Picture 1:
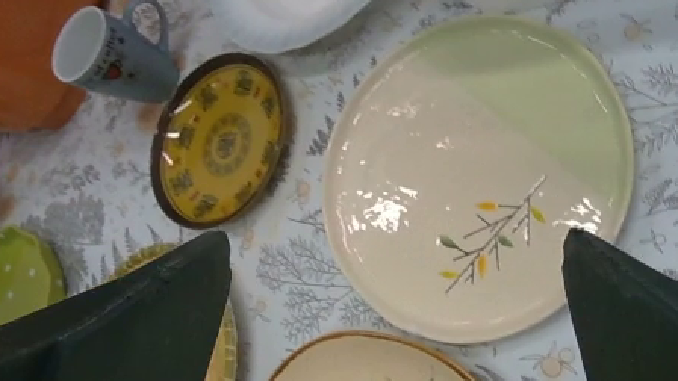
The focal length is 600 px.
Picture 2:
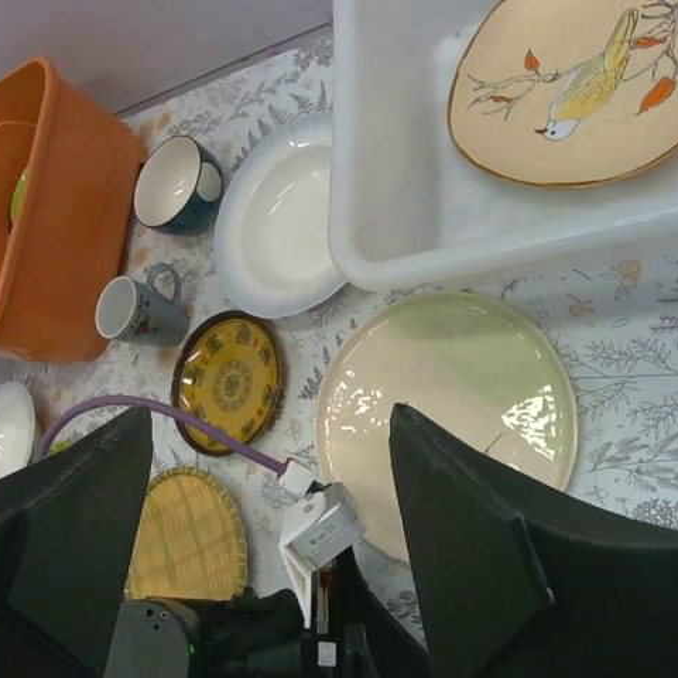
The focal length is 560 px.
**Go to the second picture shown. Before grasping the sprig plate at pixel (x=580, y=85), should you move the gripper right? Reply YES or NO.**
YES

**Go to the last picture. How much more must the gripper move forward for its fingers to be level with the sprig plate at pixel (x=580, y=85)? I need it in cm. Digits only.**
32.9

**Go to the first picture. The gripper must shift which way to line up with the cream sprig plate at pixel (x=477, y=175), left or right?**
right

